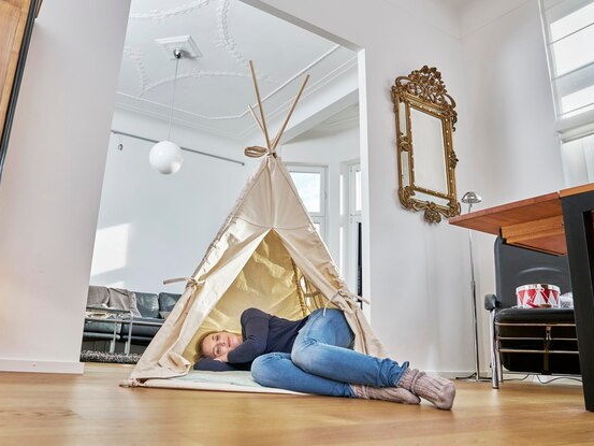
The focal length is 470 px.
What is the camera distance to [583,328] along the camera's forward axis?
4.61 ft

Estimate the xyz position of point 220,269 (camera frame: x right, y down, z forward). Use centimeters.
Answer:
(-35, 21, 216)

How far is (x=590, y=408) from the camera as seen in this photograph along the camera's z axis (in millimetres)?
1369

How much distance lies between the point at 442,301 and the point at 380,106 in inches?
57.6

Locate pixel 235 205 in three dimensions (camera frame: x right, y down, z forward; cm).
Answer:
(-31, -9, 236)

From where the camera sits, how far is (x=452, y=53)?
414 centimetres

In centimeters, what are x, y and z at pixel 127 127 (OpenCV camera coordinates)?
(-209, -118, 580)

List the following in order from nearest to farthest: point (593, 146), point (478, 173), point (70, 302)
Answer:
1. point (70, 302)
2. point (593, 146)
3. point (478, 173)

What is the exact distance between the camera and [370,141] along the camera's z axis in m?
3.32

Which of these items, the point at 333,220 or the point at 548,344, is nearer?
the point at 548,344

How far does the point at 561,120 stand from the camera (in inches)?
131

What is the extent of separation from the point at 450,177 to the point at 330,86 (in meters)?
1.92

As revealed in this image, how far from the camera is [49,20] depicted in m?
2.35

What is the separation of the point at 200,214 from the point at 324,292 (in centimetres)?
426

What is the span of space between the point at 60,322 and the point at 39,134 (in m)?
0.89

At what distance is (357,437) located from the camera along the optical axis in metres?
0.81

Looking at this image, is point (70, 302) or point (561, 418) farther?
point (70, 302)

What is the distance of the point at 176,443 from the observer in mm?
689

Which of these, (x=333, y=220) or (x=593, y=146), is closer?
(x=593, y=146)

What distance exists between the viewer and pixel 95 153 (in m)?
2.34

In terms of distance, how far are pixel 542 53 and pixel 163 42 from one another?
3290 mm

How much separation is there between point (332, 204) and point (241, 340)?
3.97m

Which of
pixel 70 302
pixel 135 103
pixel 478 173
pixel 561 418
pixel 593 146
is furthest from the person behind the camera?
pixel 135 103
